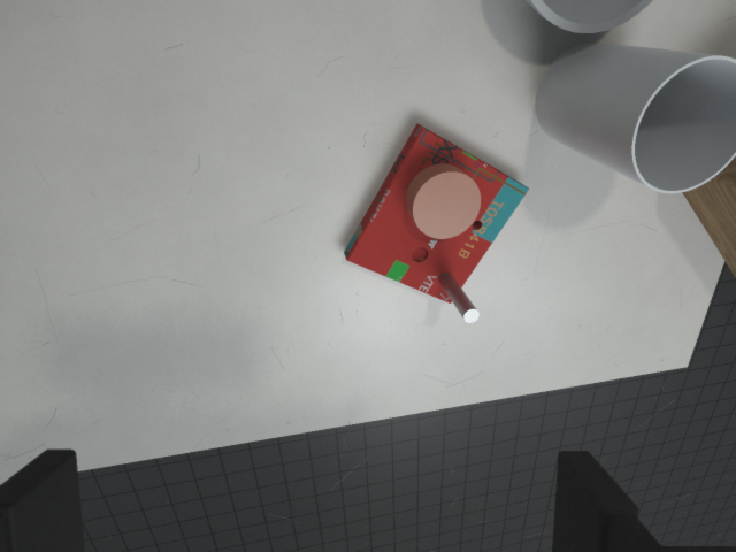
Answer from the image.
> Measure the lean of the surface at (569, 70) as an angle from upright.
2°
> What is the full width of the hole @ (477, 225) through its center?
0.5 centimetres
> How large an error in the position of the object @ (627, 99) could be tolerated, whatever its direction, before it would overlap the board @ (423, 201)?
2.5 centimetres
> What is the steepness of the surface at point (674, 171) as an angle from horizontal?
90°
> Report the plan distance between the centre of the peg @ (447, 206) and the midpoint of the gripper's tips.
7.4 centimetres
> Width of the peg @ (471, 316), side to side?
0.7 centimetres
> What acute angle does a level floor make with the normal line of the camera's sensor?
59°
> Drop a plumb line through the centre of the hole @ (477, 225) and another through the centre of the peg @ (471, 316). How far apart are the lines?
3.2 centimetres
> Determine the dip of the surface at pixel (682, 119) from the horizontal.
89°
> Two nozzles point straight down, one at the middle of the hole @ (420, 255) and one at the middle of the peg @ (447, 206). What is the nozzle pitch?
3.1 centimetres
